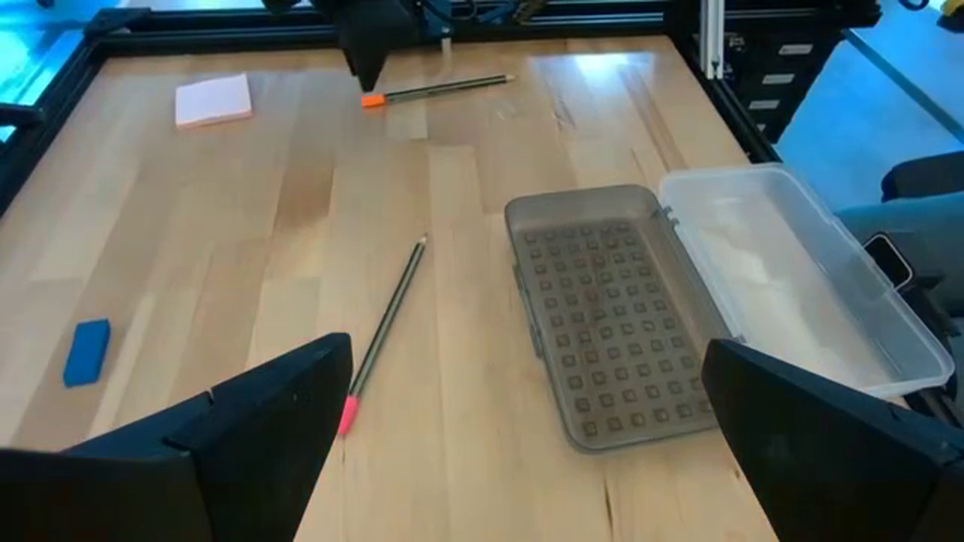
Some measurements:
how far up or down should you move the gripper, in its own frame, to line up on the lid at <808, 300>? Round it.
10 cm down
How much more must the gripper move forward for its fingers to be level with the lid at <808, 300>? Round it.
roughly 27 cm
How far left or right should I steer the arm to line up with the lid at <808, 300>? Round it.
25 cm to the right
